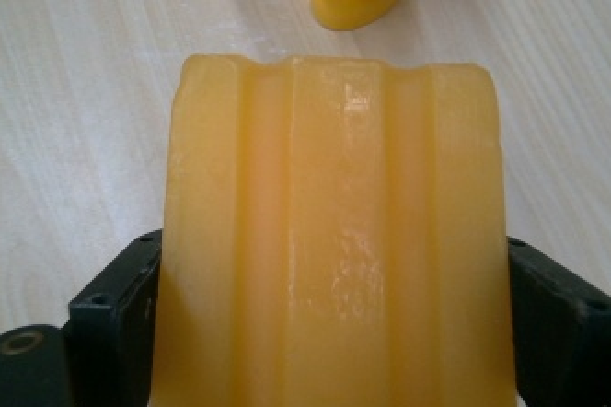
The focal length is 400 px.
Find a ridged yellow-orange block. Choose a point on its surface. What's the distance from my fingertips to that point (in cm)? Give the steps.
Where the fingertips would meet: at (316, 244), depth ≈ 11.2 cm
Ridged yellow-orange block: at (332, 334), depth ≈ 7.5 cm
Forward = object depth - fingertip depth = 7.5 - 11.2 = -3.7 cm
Right of the fingertips ≈ 0.0 cm
Down from the fingertips ≈ 1.5 cm
Straight-line distance = sqrt(forward^2 + right^2 + down^2) = sqrt((-3.7)^2 + 0.0^2 + 1.5^2) = 4.0 cm
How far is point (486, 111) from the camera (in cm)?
8.2
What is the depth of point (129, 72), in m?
0.174
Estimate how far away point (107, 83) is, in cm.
17.2
